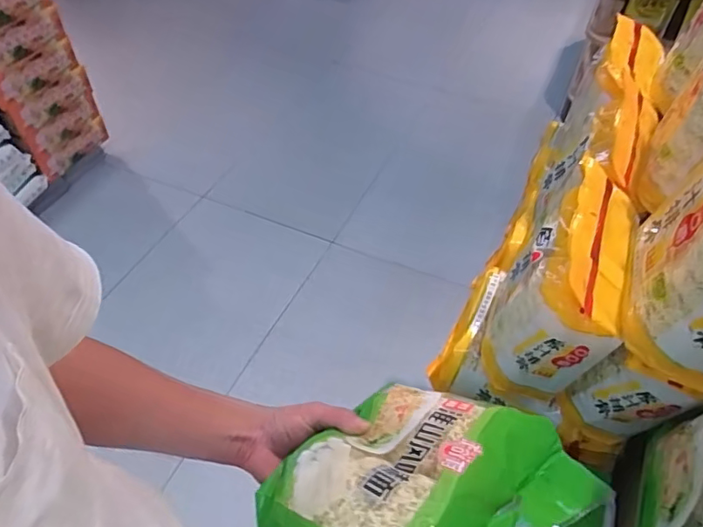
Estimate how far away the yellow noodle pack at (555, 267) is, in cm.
59.4
